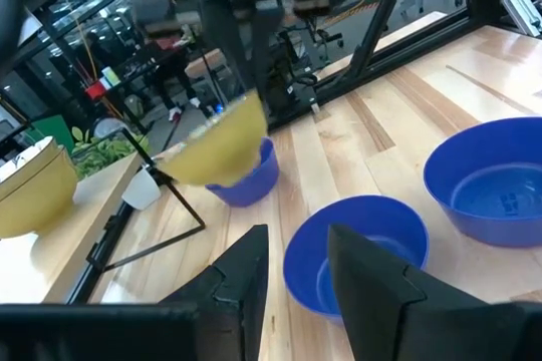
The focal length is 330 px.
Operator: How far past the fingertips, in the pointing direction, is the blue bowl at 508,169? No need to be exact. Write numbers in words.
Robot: Twenty centimetres.
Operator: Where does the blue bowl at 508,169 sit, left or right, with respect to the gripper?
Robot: Right.
